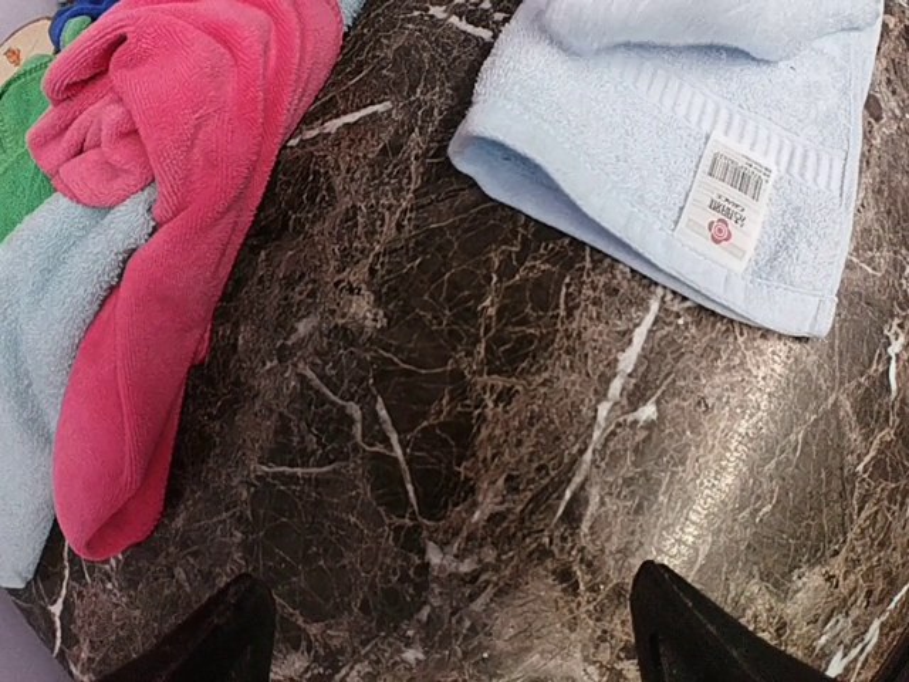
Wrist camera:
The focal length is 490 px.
Query: Is the pink towel located at x=185, y=185 on the left or right of the gripper as seen in the photo?
Result: Left
Query: how much up/down does the arm need to go, in the gripper frame, to face the pink towel located at x=185, y=185 straight on
Roughly is fine. Don't use digits.
Result: Up: eight centimetres
Query: Does the TCP fall short of the pink towel located at x=185, y=185 after 18 centimetres along its heading? Answer yes or no.
Result: No
